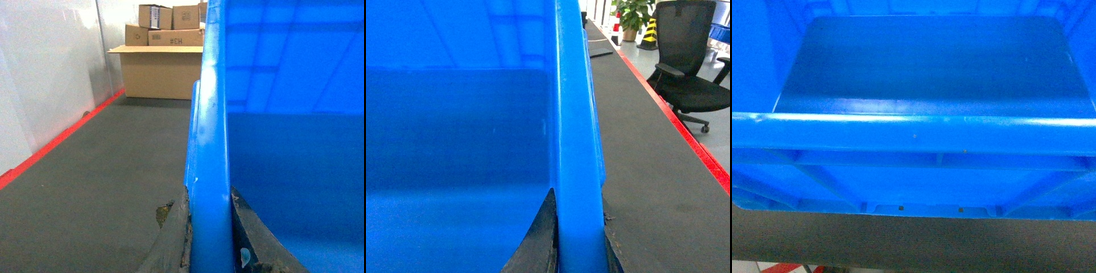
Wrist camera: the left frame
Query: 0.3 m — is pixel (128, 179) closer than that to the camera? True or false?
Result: false
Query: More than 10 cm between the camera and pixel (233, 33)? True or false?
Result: true
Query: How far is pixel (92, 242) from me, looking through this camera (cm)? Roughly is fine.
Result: approximately 42 cm
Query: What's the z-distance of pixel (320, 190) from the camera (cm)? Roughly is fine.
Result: approximately 26 cm
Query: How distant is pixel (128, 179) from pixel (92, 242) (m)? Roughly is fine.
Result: approximately 0.19 m
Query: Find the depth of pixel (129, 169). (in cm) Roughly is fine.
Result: approximately 64 cm
